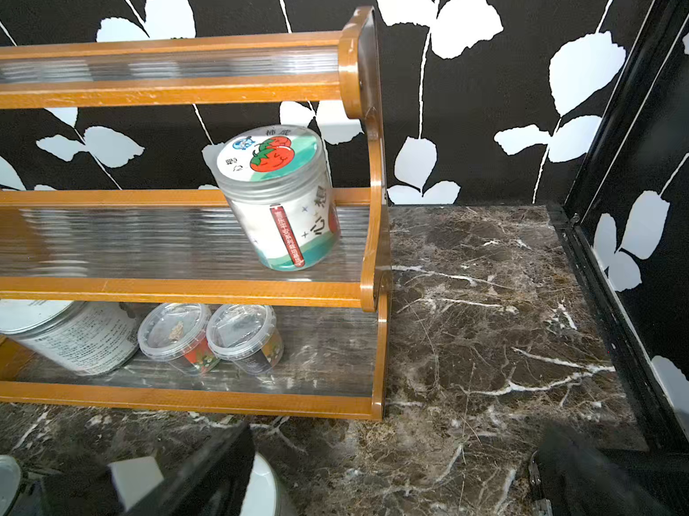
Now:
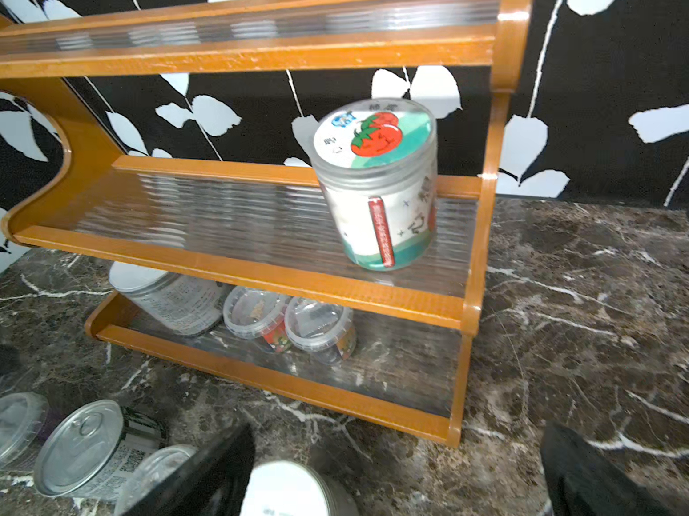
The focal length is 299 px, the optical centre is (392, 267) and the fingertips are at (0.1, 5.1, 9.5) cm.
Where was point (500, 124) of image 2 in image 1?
[377, 142]
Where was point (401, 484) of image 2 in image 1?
[336, 466]
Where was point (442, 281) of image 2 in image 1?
[346, 272]
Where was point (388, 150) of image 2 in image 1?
[283, 165]
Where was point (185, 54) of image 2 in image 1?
[83, 91]
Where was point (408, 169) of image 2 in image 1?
[300, 179]
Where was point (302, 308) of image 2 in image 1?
[224, 322]
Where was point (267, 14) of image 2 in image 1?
[163, 56]
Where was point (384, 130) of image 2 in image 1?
[279, 150]
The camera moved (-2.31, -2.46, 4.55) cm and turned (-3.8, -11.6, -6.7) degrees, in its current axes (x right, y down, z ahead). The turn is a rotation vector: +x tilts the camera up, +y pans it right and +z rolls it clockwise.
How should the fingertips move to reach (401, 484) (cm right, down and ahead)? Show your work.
Match in image 1: (336, 466)
Lens distortion: small
With the camera's turn undone = (336, 466) rotated by (3.8, 11.6, 6.7) degrees = (378, 430)
Parallax in y = 430 - 484 = -54 px
Pixels from centre = 430 - 267 = 163 px
Depth = (focal length · move down - pixels from centre · move ahead) / parallax = (299 · (-2.46) - 163 · 4.55) / (-54) = (-735.54 - 741.65) / (-54) = -1477.19 / (-54) = 27.4 cm
Right of the camera ≈ 0.9 cm
Down from the camera ≈ 18.6 cm
Offset = (right, down, depth) - fingertips = (0.9, 18.6, 27.4) - (0.1, 5.1, 9.5) = (0.8, 13.5, 17.9) cm
Would the fingertips close on that exact spot? no
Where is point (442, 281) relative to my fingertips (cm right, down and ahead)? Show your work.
Match in image 1: (346, 272)
Lens distortion: small
With the camera's turn undone = (346, 272) rotated by (3.8, 11.6, 6.7) degrees = (408, 250)
Parallax in x = 408 - 442 = -34 px
Pixels from centre = 408 - 392 = 16 px
Depth = (focal length · move right - pixels from centre · move ahead) / parallax = (299 · (-2.31) - 16 · 4.55) / (-34) = (-690.69 - 72.8) / (-34) = -763.49 / (-34) = 22.5 cm
Right of the camera = (x - centre x) · depth / focal length = (442 - 392) · 22.5 / 299 = 3.8 cm
Down from the camera = (y - centre y) · depth / focal length = (281 - 267) · 22.5 / 299 = 1.1 cm
Offset = (right, down, depth) - fingertips = (3.8, 1.1, 22.5) - (0.1, 5.1, 9.5) = (3.7, -4.0, 13.0) cm
Would the fingertips close on that exact spot? no
